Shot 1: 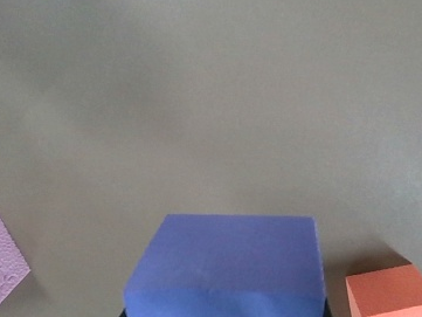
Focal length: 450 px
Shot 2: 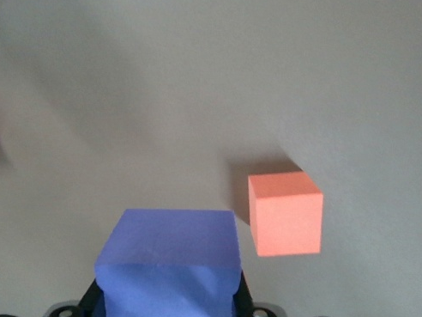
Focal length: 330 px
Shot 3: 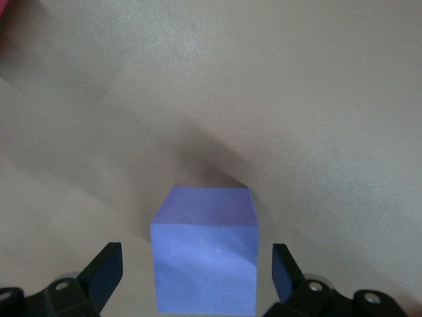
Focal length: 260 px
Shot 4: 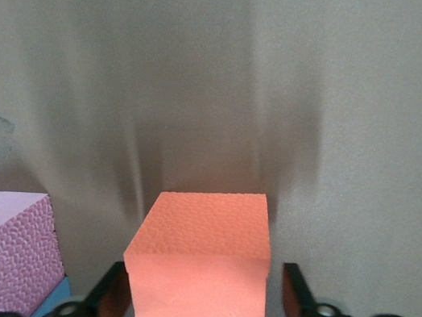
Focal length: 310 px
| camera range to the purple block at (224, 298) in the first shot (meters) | 0.129 |
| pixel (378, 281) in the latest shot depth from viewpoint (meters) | 0.184 |
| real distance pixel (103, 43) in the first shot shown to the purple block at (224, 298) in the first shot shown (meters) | 0.267 |
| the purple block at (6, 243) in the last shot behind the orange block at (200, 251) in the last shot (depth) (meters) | 0.038 |
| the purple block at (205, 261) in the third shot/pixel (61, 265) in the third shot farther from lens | pixel (61, 265) in the third shot |
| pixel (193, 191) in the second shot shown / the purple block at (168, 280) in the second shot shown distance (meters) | 0.237 |
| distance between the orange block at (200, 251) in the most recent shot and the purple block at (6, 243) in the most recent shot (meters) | 0.106 |
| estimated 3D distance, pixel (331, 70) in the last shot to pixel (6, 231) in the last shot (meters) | 0.180 |
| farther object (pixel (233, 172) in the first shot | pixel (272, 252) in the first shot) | pixel (233, 172) in the first shot |
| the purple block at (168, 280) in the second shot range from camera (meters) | 0.127 |
